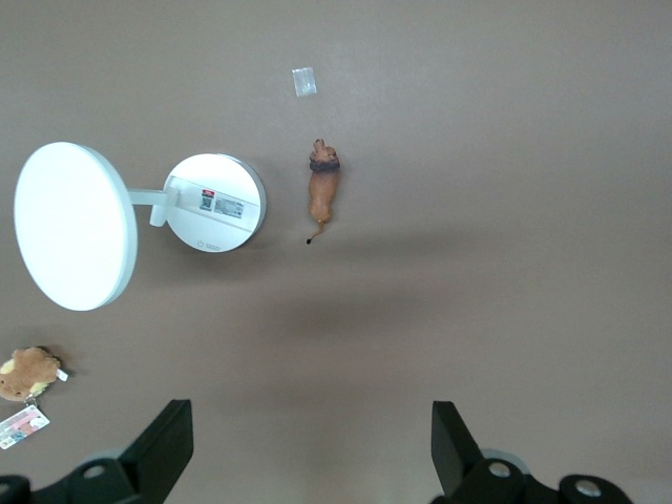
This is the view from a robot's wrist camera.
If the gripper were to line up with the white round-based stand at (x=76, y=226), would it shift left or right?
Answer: Should be left.
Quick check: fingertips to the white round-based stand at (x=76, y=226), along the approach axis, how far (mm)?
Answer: About 118 mm along the axis.
